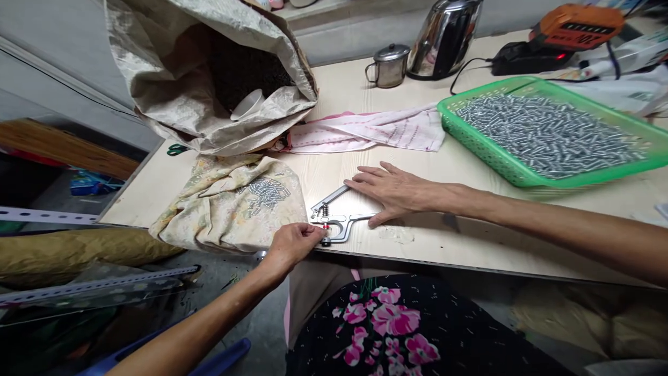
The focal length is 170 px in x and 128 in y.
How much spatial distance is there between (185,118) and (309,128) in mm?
259

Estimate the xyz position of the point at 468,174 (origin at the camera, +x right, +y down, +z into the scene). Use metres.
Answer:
(0.250, -0.033, 0.333)

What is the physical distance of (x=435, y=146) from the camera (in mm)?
364

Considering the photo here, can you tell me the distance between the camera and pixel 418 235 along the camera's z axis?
0.950 feet

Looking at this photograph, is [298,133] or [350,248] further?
[298,133]

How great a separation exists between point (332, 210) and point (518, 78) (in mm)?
484

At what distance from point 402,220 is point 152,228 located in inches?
21.77

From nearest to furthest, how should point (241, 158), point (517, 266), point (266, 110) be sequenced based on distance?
point (517, 266), point (266, 110), point (241, 158)

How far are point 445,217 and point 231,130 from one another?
45.0 centimetres

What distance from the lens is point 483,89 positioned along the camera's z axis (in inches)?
13.73

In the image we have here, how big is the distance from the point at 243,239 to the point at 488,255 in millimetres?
408

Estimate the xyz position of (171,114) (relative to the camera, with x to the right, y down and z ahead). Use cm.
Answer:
(-32.9, -19.6, 31.7)

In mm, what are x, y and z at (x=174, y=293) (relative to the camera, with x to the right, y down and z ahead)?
(-968, 850, 954)

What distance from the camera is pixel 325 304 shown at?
1.078 ft

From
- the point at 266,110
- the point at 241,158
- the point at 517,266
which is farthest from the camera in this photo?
the point at 241,158

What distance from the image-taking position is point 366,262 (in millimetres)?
397

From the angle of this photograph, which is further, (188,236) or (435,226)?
(188,236)

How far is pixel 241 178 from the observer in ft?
1.235

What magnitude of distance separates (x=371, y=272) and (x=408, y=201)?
0.881ft

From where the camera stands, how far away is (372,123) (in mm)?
384

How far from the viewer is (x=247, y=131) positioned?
348 millimetres

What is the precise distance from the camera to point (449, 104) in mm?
352

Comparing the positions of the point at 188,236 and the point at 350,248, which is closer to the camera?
the point at 350,248
